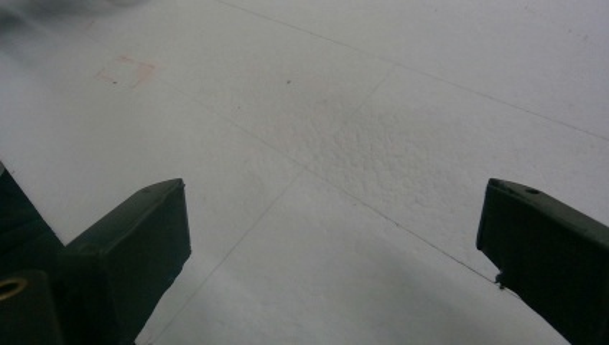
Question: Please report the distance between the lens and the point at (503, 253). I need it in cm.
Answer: 8.7

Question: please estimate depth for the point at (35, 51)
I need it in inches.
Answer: 10.6

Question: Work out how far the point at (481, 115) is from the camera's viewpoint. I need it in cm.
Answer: 17.1

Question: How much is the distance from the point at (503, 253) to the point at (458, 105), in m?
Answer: 0.113

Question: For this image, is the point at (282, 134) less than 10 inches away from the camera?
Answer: yes

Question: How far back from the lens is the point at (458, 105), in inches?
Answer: 6.9

